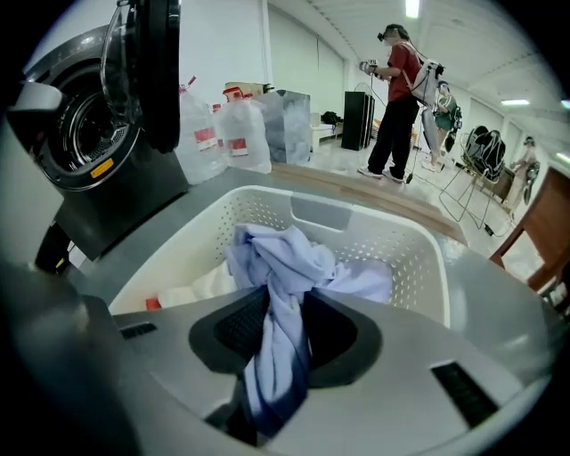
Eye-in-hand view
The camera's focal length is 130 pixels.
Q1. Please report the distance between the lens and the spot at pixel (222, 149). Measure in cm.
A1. 71.4 cm.

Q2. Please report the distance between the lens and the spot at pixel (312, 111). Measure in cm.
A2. 254.2 cm.

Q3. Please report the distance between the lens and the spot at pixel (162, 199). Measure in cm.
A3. 47.7 cm.

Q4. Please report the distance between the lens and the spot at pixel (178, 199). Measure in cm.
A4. 52.6 cm.

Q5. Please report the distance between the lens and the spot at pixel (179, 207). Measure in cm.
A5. 46.9 cm.

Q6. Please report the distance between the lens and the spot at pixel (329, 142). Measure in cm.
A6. 295.6 cm.

